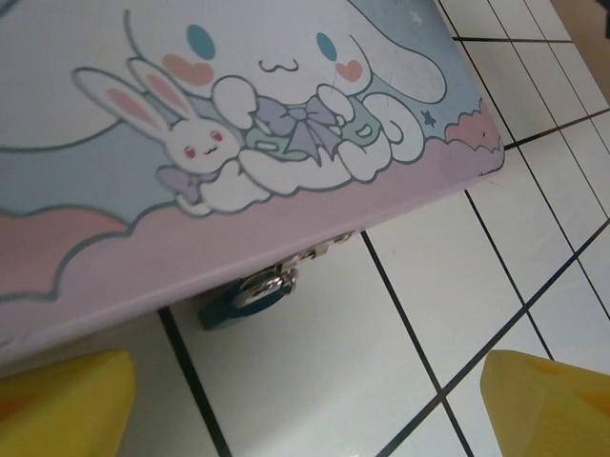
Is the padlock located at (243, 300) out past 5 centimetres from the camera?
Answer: Yes
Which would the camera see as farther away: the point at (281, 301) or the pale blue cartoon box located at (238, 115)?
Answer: The point at (281, 301)
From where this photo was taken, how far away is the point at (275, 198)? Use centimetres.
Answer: 7.3 centimetres
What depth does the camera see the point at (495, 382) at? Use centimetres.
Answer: 8.8 centimetres
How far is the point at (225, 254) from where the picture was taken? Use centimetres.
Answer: 6.4 centimetres
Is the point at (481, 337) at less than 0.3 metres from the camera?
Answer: Yes
